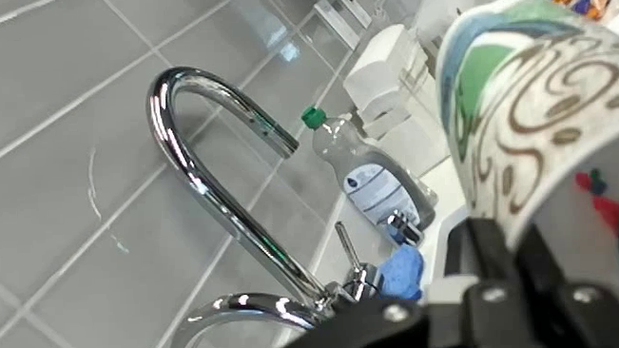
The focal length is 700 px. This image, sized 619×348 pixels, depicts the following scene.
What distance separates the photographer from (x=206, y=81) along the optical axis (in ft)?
2.72

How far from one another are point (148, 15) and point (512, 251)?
85.5 centimetres

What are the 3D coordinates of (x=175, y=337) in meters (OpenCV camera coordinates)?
(-0.092, 0.113, 0.486)

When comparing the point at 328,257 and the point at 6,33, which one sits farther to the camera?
the point at 328,257

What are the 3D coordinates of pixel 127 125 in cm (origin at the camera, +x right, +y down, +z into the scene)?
(-19.4, -5.1, 77.5)

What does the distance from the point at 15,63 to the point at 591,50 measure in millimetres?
653

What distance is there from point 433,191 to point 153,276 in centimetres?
47.7

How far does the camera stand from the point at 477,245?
0.490 ft

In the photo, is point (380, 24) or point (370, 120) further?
point (380, 24)

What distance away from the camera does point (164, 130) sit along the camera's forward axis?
2.313 feet

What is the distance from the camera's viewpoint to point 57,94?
728 mm

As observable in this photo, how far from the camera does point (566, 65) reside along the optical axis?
0.536 feet

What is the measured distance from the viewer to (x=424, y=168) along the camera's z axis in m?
1.15

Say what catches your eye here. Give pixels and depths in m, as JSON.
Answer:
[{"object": "white paper cup", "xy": [566, 96], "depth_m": 0.153}]

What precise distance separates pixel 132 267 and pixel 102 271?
33mm

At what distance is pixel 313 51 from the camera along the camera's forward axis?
4.143 ft

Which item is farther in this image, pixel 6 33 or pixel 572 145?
pixel 6 33

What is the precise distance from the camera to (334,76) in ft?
4.18
